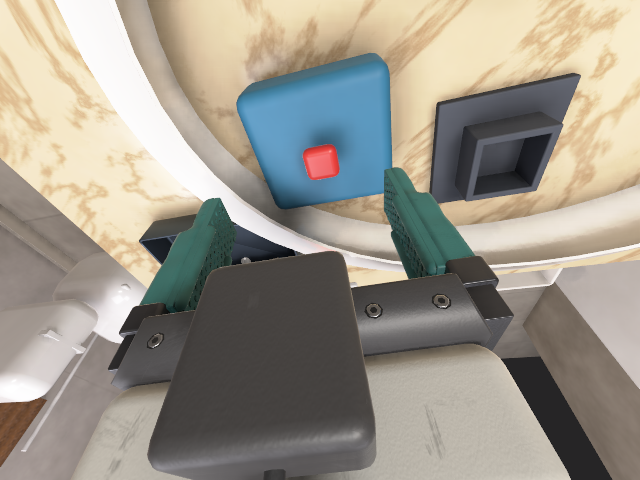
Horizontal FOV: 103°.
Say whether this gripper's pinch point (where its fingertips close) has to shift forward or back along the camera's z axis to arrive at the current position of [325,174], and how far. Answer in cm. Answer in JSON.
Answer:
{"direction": "forward", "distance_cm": 8.7}

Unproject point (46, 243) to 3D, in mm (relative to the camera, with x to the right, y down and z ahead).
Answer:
(-1832, 23, 1724)

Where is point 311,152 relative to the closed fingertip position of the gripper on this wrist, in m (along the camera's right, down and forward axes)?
(0.001, -0.056, 0.075)

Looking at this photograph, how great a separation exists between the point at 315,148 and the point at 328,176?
0.029 m

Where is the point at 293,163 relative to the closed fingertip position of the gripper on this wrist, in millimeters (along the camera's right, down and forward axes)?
(-18, -56, 108)

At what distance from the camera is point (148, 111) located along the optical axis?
0.200 m

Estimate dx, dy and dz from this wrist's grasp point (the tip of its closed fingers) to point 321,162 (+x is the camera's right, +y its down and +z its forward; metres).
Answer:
(0.010, -0.048, 0.079)

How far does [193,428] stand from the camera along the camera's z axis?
0.035 m

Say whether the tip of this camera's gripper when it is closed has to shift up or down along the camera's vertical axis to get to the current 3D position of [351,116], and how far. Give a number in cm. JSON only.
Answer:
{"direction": "up", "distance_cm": 8.9}

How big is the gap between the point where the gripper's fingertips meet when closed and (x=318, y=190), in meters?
0.134

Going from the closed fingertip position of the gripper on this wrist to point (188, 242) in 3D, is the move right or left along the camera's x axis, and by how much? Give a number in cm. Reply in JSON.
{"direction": "left", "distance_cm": 5.2}

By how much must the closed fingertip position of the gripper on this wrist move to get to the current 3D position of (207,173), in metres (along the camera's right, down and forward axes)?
(-0.092, -0.037, 0.074)

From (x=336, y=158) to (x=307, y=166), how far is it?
0.028 metres

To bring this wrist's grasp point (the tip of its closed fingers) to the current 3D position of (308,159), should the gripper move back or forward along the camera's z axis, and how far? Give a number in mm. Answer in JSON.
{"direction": "forward", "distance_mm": 77}

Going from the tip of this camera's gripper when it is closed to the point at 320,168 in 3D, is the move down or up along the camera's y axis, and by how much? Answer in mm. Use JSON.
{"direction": "up", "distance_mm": 44}

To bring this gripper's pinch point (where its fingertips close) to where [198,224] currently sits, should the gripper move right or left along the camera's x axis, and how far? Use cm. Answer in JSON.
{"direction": "left", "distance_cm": 5.3}

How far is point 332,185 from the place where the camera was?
28.1 cm

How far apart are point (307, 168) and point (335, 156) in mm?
28

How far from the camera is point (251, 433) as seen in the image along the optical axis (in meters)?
0.034

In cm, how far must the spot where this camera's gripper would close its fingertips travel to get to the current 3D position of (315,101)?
11.9
